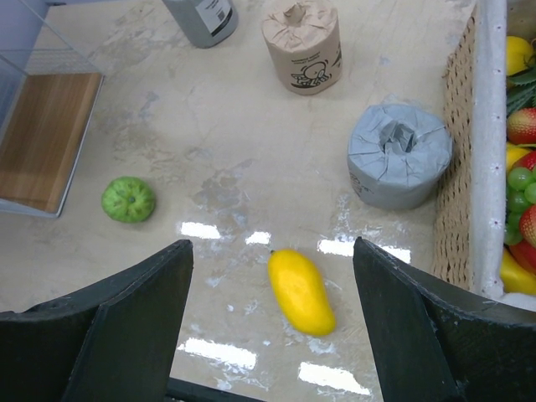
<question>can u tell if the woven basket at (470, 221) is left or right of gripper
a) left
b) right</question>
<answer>b) right</answer>
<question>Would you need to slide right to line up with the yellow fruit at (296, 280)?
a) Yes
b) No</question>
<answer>a) Yes</answer>
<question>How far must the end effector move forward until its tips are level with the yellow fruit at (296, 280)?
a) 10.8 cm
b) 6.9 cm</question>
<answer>a) 10.8 cm</answer>
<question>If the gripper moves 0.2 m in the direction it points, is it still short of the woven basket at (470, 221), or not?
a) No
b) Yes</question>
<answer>a) No</answer>
